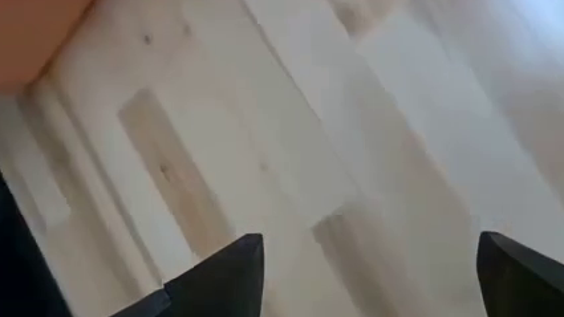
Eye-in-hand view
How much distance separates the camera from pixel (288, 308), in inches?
11.1 inches
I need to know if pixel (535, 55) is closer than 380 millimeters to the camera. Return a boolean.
true
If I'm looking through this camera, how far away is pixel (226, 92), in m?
0.298 meters
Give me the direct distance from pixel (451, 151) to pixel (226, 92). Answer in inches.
6.0 inches
